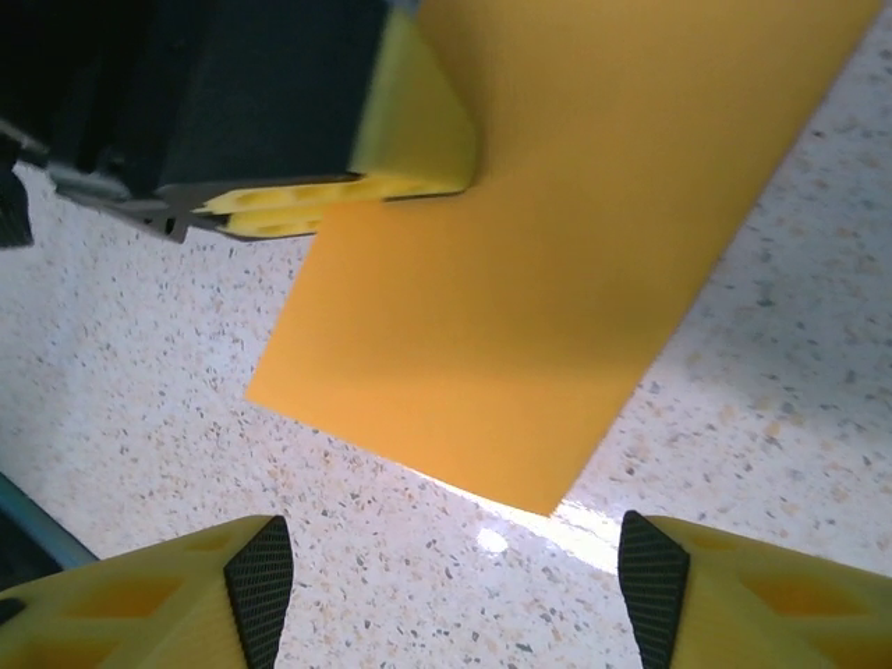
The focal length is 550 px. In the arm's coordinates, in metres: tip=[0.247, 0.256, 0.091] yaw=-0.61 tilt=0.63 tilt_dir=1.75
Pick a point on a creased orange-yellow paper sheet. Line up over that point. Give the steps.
Creased orange-yellow paper sheet: at (468, 335)
Where the gripper would land: (575, 448)
Error right in the picture ≈ -0.023 m
Error up in the picture ≈ 0.034 m
Picture right, in the arm's axes = (cos(yaw), sin(yaw)) = (cos(-0.61), sin(-0.61)) = (0.820, -0.573)
Picture up, in the arm's axes = (-sin(yaw), cos(yaw)) = (0.573, 0.820)
Move = error right × picture right + error up × picture up = -0.023 × (0.820, -0.573) + 0.034 × (0.573, 0.820) = (0.001, 0.041) m
New position = tip + move = (0.247, 0.256) + (0.001, 0.041) = (0.248, 0.297) m
Distance to move = √(0.001² + 0.041²) = 0.041 m
Lined up before moving (within 0.02 m)? 0.041 ≥ 0.02, so no
